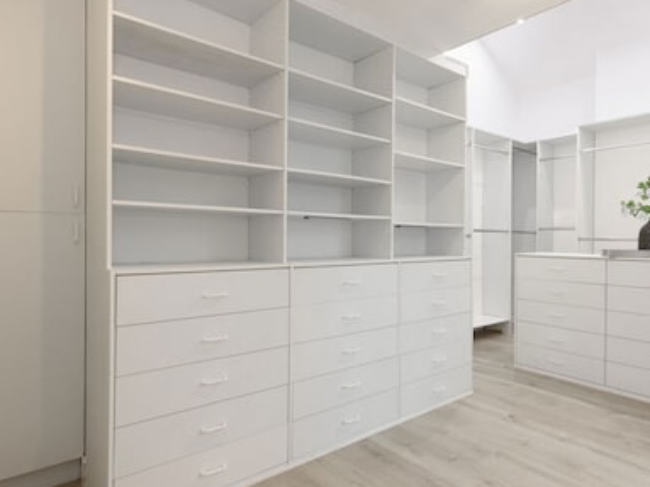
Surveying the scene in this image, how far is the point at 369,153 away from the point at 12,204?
1784 mm

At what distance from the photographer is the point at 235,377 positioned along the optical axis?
6.40ft

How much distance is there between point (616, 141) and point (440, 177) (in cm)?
226

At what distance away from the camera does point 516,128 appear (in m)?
5.08

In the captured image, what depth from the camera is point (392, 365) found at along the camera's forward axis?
2.53 m

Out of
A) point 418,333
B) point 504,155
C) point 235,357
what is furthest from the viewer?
point 504,155

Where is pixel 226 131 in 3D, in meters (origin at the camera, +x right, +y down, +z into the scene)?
(-0.50, -0.59, 2.38)

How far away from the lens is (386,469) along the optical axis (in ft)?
6.73

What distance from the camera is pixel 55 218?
208 cm

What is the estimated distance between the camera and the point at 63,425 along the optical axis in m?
2.10

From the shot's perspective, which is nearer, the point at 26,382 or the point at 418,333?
the point at 26,382

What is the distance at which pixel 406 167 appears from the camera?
3.16 m

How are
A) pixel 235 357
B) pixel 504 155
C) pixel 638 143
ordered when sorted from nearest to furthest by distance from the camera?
pixel 235 357, pixel 638 143, pixel 504 155

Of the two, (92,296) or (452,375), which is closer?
(92,296)

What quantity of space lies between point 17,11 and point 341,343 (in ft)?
6.77

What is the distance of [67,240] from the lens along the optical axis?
210 cm

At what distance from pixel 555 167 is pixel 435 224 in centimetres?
270

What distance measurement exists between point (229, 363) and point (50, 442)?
869mm

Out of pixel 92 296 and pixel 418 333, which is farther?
pixel 418 333

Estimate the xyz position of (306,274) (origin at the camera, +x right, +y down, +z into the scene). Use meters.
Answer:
(-0.07, 0.15, 2.17)

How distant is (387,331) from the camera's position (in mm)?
2503

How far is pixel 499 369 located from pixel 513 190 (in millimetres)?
2429

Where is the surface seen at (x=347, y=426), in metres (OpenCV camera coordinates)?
(0.14, 0.98, 2.33)
